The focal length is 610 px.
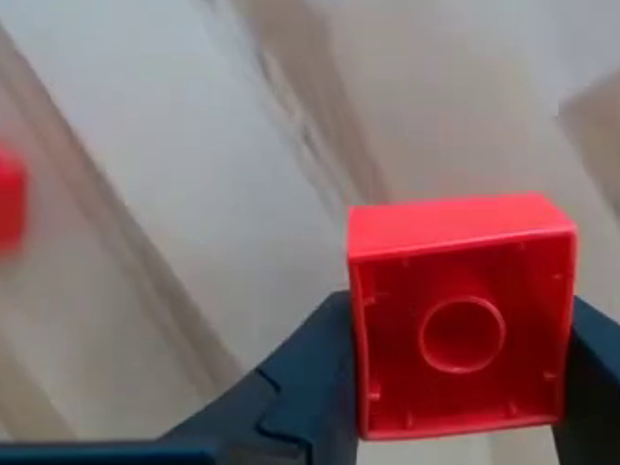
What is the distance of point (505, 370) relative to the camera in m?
0.09

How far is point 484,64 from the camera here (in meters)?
0.12

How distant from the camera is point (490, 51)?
117 millimetres

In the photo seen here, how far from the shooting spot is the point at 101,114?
5.26 inches

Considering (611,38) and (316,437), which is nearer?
(316,437)

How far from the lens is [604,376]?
2.79 inches

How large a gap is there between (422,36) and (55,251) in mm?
92

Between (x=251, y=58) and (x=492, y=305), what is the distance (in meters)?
0.07

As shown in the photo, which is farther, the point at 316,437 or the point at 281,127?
the point at 281,127

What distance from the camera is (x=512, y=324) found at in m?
0.08

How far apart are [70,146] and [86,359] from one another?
4.8 cm

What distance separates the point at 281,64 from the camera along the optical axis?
125 millimetres

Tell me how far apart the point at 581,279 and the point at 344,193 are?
0.05 metres

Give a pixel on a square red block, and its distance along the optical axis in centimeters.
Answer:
(462, 316), 8.5 centimeters

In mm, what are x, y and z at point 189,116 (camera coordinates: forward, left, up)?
(130, 25, 24)

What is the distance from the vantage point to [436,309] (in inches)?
3.28

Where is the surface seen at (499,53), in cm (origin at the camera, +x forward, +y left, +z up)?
(11.6, -3.8, 3.6)
